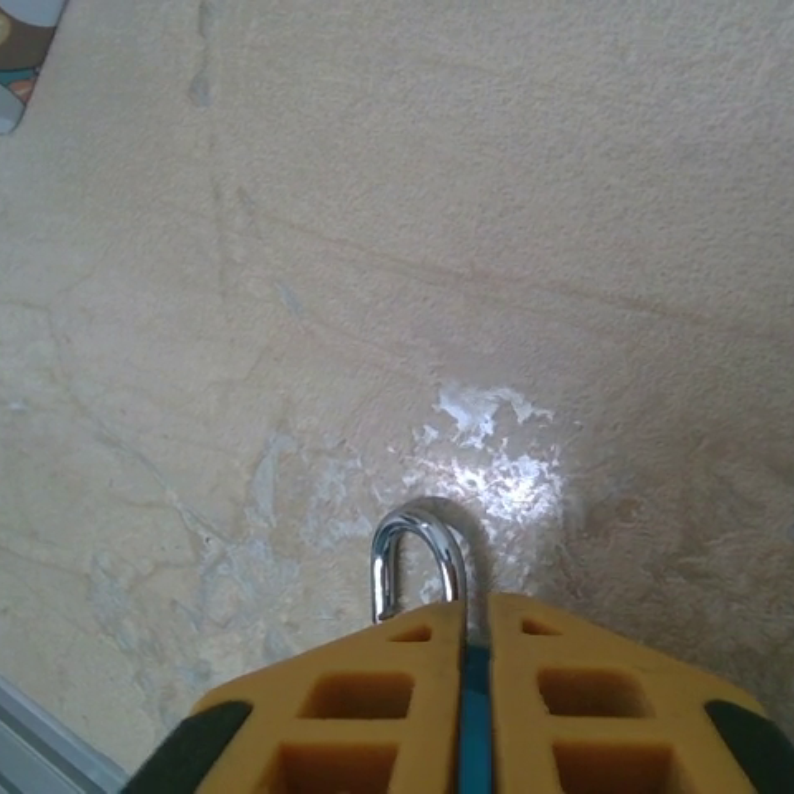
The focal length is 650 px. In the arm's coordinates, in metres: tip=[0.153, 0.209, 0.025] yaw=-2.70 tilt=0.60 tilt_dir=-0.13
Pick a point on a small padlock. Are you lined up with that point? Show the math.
Small padlock: pixel (424, 545)
Where the gripper would land if it went straight down: (528, 604)
Error right in the picture ≈ -0.019 m
Error up in the picture ≈ 0.006 m
Picture right, in the arm's axes = (cos(yaw), sin(yaw)) = (cos(-2.70), sin(-2.70)) = (-0.904, -0.427)
Picture up, in the arm's axes = (-sin(yaw), cos(yaw)) = (0.427, -0.904)
Move = error right · picture right + error up · picture up = -0.019 · (-0.904, -0.427) + 0.006 · (0.427, -0.904) = (0.020, 0.003) m
Goal = tip + move = (0.153, 0.209) + (0.020, 0.003) = (0.173, 0.212) m
Distance to move = √(0.020² + 0.003²) = 0.02022 m
Lined up (within 0.02 m)? 0.02022 ≥ 0.02, so no
